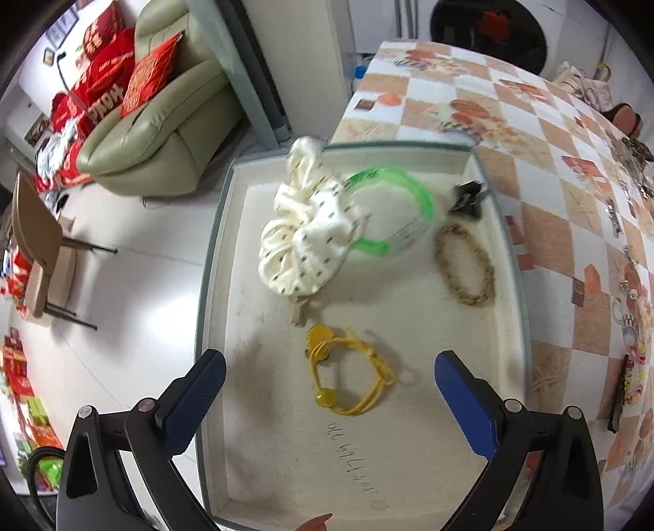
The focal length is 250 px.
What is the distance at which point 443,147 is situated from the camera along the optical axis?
0.564 feet

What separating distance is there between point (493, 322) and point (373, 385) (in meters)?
0.097

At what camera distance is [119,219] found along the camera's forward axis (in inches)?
43.38

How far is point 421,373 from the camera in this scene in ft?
0.489

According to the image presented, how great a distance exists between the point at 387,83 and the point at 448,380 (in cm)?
34.5

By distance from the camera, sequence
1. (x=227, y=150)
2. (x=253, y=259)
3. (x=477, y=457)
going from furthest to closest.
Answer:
(x=227, y=150) > (x=253, y=259) > (x=477, y=457)

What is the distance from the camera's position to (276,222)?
0.166 metres

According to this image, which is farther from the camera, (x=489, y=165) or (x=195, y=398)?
(x=489, y=165)

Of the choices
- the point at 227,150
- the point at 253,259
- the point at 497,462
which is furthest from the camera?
the point at 227,150

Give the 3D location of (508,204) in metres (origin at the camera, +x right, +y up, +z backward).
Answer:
(0.163, 0.069, -0.181)

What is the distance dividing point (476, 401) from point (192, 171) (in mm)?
967

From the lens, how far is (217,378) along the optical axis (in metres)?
0.095

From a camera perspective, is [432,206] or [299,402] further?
[432,206]

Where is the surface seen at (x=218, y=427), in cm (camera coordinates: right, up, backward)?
(-8.1, -10.8, -14.7)

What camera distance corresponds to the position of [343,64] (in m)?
0.636

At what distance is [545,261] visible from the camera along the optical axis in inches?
6.29

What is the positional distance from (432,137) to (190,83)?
767mm

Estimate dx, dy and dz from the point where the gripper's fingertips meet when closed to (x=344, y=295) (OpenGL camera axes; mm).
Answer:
(10, 24, -43)

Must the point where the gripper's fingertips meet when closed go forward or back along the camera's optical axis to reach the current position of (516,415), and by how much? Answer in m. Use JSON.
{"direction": "back", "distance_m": 0.074}

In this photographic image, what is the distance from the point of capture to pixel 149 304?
875 mm

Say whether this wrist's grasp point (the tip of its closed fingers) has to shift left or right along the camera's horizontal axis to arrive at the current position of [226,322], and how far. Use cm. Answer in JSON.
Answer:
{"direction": "left", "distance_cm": 7.9}

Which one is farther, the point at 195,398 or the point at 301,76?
the point at 301,76

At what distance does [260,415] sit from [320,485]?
0.067 meters

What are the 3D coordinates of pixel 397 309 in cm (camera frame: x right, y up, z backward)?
(4.5, -2.0, -16.5)

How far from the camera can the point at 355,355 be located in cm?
15.9

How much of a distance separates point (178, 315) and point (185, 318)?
1.67 inches

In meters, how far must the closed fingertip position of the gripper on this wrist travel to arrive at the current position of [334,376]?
0.039
